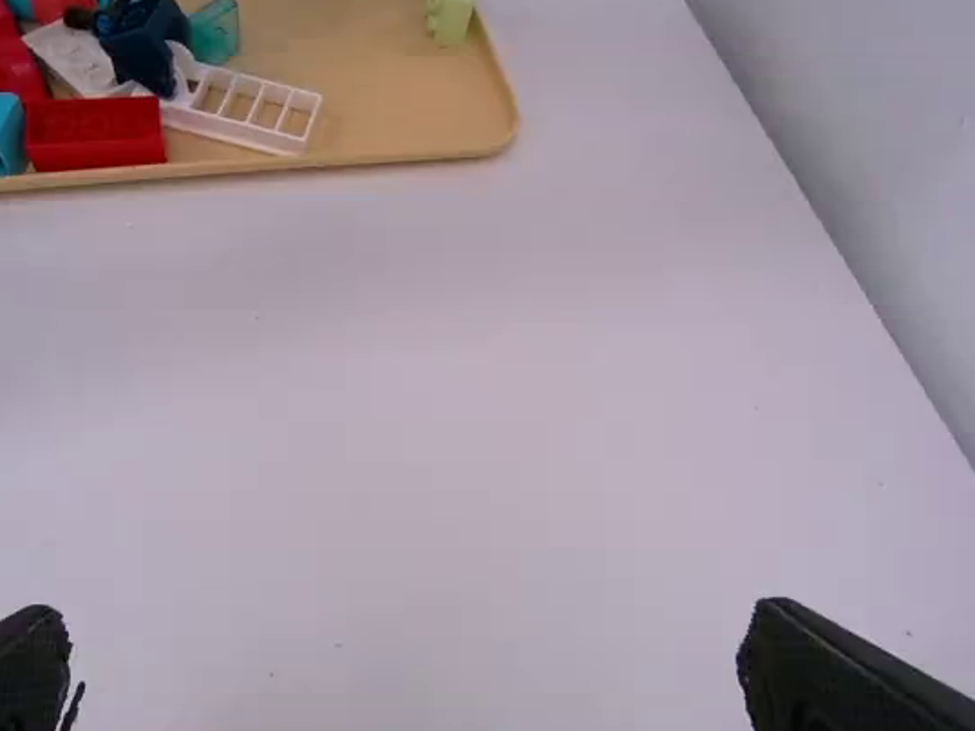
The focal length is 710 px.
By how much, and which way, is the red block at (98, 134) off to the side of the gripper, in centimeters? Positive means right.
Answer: -15.4
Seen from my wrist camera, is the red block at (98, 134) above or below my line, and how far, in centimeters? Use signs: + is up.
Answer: 3.1
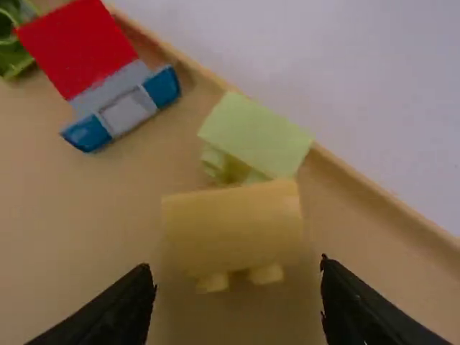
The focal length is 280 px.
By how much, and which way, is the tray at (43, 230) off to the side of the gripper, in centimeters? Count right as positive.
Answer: -7.6
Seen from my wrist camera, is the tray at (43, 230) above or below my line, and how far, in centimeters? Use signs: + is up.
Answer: 0.6
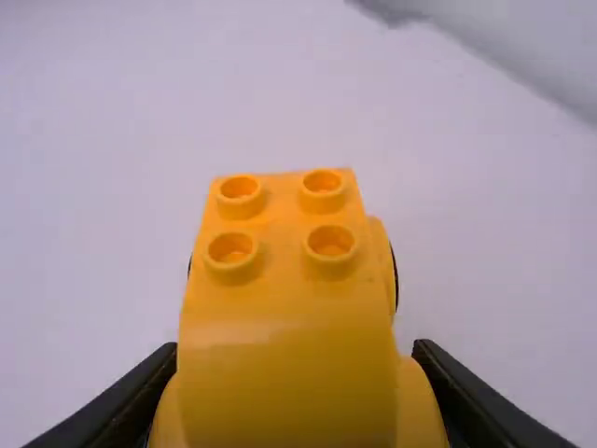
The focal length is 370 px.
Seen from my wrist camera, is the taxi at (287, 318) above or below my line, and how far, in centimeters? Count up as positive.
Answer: 3.5
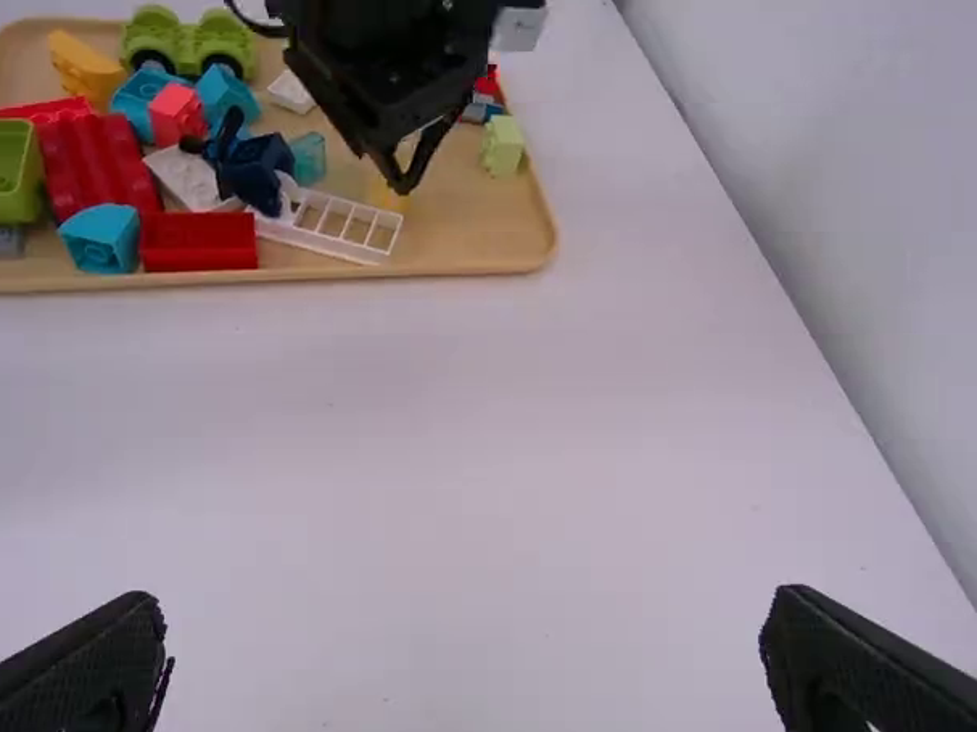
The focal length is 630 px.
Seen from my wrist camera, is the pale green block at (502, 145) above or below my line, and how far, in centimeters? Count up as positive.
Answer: 3.5
